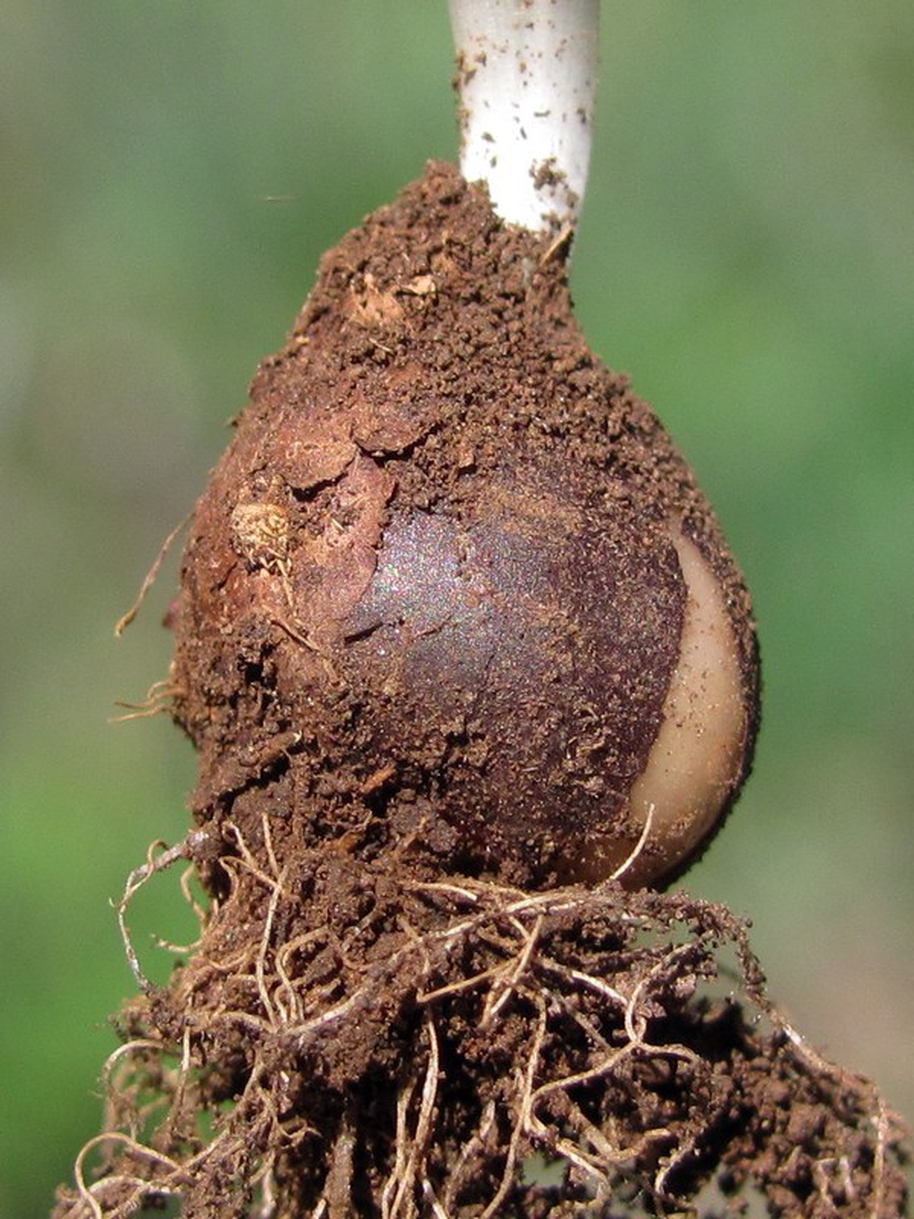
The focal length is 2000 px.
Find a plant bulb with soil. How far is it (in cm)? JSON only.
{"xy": [466, 573], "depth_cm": 6.6}
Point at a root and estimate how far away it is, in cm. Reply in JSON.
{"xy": [150, 578], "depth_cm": 7.5}
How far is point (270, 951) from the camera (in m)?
0.07
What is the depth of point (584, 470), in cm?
6.9
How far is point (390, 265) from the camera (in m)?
0.07
